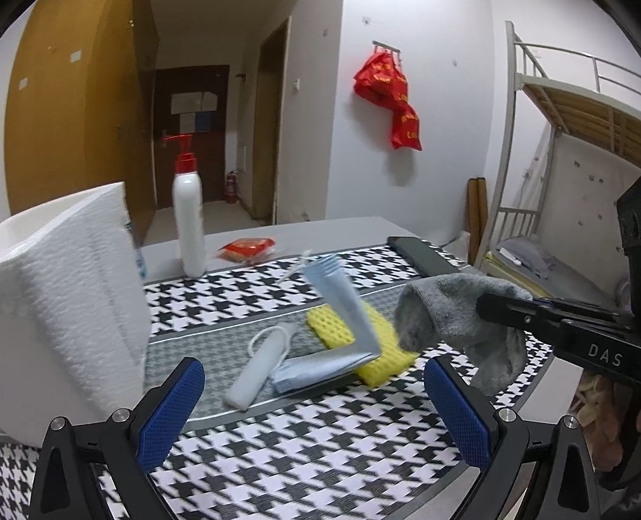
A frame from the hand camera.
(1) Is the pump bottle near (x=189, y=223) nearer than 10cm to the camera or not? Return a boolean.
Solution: false
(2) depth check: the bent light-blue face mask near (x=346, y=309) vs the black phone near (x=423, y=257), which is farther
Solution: the black phone
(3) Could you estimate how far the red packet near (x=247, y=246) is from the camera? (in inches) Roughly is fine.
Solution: 16in
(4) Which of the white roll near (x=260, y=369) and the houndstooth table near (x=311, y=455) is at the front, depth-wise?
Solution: the houndstooth table
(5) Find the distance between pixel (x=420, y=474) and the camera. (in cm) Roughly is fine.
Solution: 13cm
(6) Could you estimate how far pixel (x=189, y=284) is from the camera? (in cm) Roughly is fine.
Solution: 33cm
